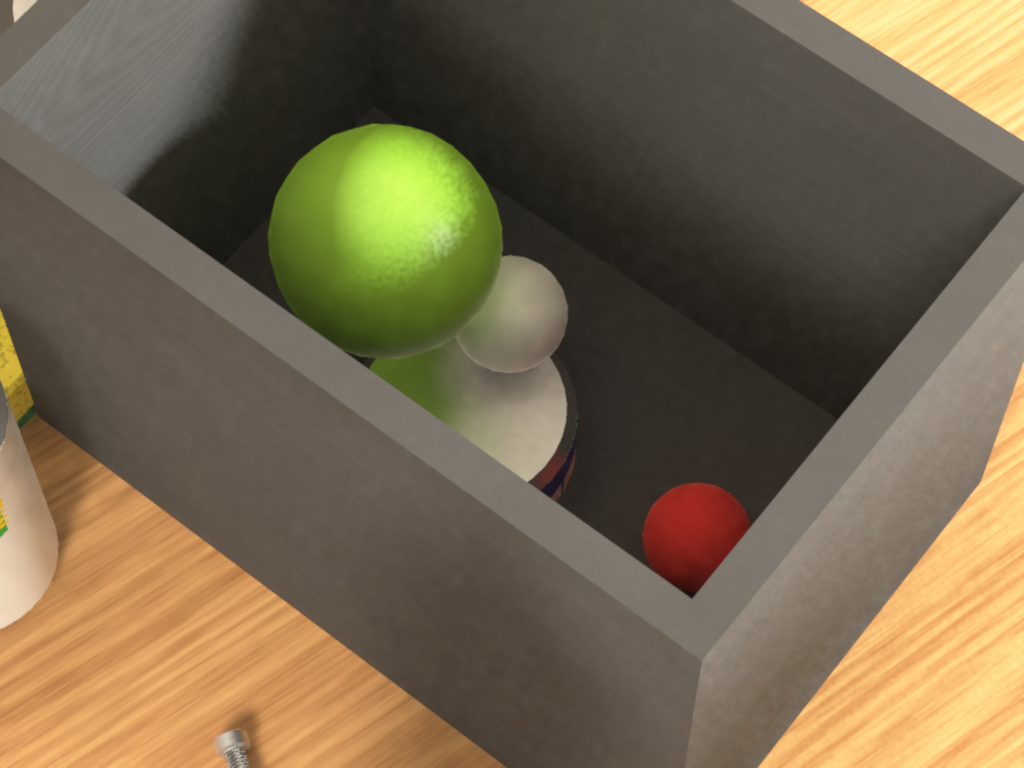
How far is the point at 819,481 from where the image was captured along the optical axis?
800 millimetres

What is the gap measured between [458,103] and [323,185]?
137 millimetres

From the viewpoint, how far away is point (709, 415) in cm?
105.2

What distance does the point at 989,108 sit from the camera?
3.666 feet

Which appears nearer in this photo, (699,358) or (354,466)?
(354,466)

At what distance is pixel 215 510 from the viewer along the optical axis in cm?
99.0

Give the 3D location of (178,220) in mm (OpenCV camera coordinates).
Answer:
(-124, -61, 1025)

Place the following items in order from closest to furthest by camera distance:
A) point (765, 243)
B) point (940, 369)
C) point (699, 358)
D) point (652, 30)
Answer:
point (940, 369) → point (652, 30) → point (765, 243) → point (699, 358)

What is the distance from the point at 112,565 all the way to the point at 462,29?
0.238m

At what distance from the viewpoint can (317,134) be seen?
108.5 centimetres

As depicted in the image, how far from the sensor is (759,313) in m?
1.027

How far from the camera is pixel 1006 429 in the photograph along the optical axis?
1.052 meters

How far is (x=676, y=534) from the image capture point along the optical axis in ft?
3.246

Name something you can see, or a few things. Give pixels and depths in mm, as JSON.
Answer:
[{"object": "ball", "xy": [517, 319], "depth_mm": 987}]

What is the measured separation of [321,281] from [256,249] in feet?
0.489

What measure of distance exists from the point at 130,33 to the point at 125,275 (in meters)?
0.099

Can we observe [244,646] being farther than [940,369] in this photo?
Yes

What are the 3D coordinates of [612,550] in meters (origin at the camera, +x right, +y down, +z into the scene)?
(0.029, 0.048, 0.790)
